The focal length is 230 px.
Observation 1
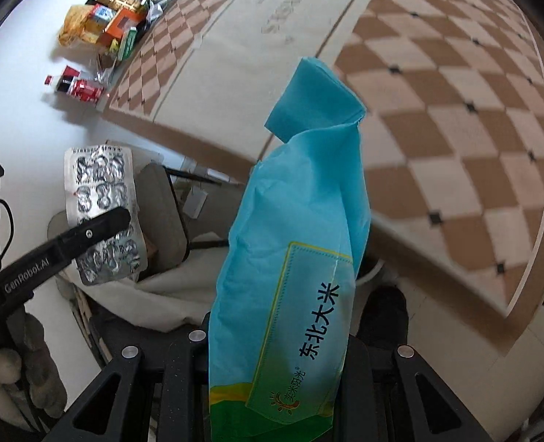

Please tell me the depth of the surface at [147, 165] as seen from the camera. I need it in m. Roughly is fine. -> 0.75 m.
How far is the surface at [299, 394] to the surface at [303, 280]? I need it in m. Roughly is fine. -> 0.04 m.
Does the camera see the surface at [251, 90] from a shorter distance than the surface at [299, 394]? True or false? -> False.
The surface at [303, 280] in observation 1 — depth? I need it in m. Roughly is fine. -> 0.07 m.
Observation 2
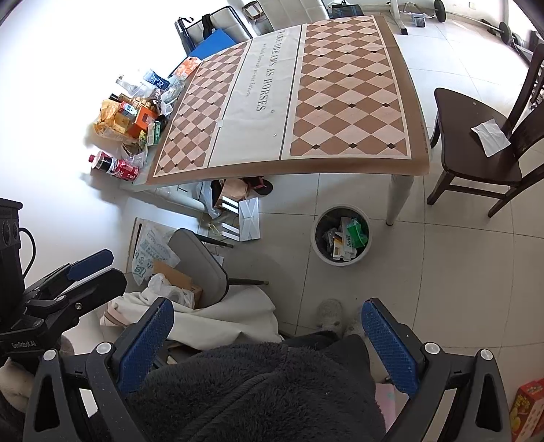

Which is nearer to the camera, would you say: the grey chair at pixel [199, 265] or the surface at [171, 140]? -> The surface at [171, 140].
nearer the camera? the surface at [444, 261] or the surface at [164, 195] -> The surface at [444, 261].
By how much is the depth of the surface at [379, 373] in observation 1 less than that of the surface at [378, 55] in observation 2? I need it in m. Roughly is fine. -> 0.40 m.
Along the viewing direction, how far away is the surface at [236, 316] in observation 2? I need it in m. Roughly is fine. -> 0.88 m.
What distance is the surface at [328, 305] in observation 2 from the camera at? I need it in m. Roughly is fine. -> 1.04 m.
